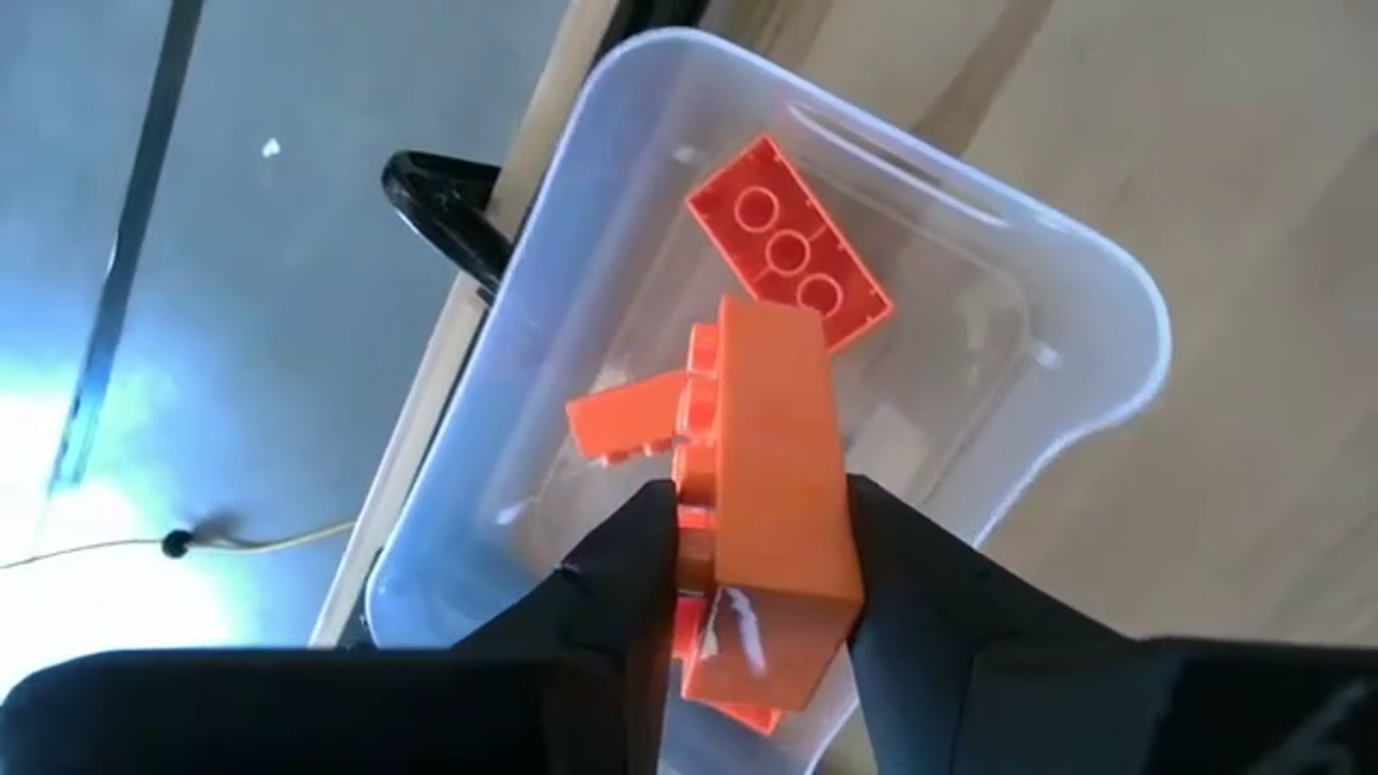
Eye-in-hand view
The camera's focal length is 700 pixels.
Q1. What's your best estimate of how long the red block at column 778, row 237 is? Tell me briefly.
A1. Around 64 mm, longest side.

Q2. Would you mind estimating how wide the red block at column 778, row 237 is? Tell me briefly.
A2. About 31 mm across.

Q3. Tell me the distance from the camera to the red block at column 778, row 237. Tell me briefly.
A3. Looks like 208 mm.

